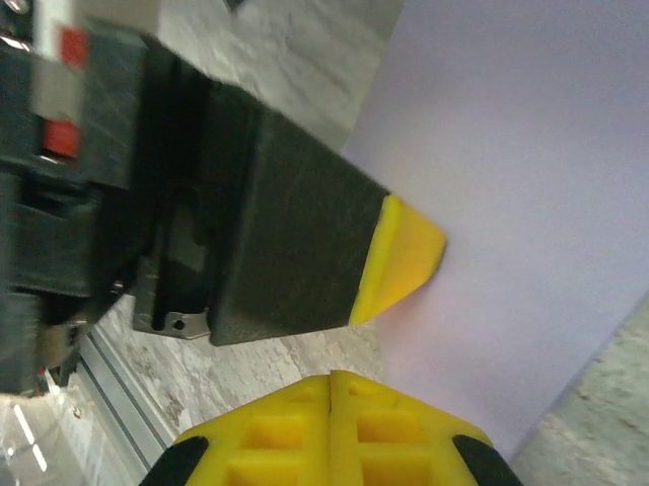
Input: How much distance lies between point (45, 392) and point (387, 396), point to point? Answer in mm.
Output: approx 424 millimetres
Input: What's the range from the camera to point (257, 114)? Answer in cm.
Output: Its depth is about 8.6 centimetres.
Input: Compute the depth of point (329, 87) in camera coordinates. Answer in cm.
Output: Maybe 15.0 centimetres.
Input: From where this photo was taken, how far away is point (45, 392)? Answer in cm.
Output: I'd say 37.5 centimetres.
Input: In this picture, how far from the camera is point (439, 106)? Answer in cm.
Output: Its depth is about 12.3 centimetres.
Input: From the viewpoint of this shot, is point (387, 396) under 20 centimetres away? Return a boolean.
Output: True
